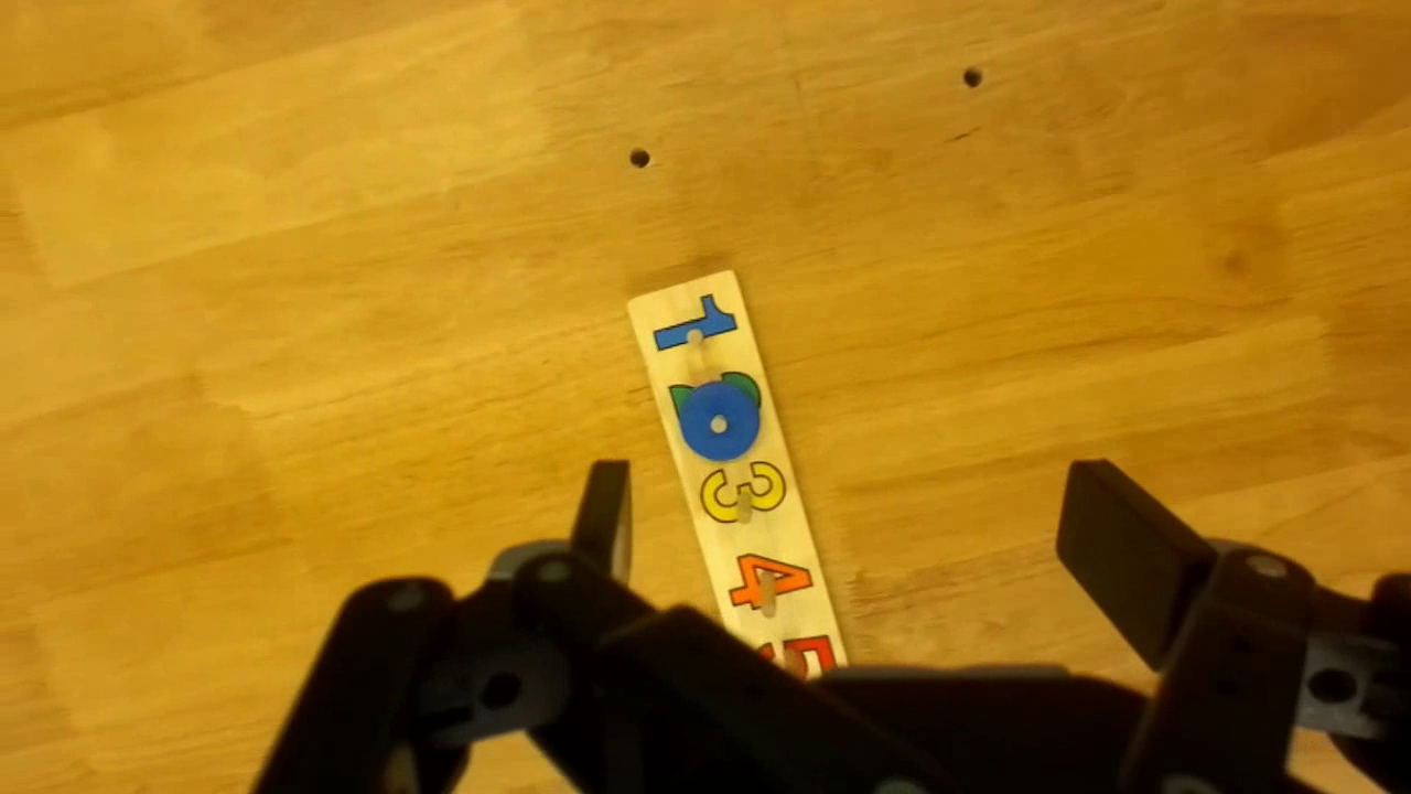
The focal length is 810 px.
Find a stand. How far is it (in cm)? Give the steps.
Location: (753, 538)
Edges: (685, 498), (792, 466)
Apparent size = √((792 - 685)² + (498 - 466)²) = 112 px
Real size ≈ 5.5 cm
Distance from the camera = focal length × real size / apparent size = 810 × 5.5 / 112 = 39.8 cm
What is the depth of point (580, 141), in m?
0.381
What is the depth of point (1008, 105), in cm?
36.8
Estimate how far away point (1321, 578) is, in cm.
38.6
